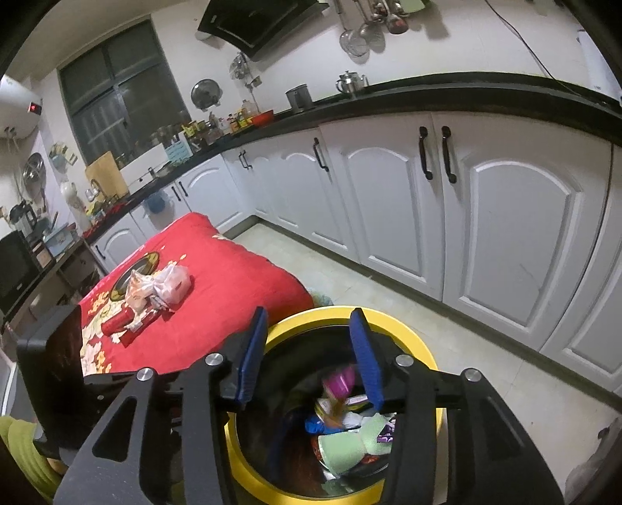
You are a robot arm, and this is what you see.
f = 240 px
Q: The spot at pixel (425, 228) further away than the spot at pixel (326, 198)?
A: No.
Q: what depth is the spot at pixel (413, 108) at
Roughly is fine.
A: Approximately 40 centimeters.
Q: How far into the scene is the spot at pixel (377, 318), counting from the camera? Roughly is fine.
A: Approximately 28 centimeters.
Q: distance camera the spot at pixel (428, 76)
Roughly is fine.
A: Approximately 69 centimeters.
Q: How far back from the lens is the spot at pixel (159, 303)? Roughly is fine.
A: Approximately 35 centimeters.
Q: Checking: how far is the spot at pixel (182, 104) from my camera right now? Roughly is fine.
A: Approximately 173 centimeters.
Q: how far between the spot at pixel (182, 104) and the spot at pixel (413, 108)
Roughly is fine.
A: Approximately 228 centimeters.
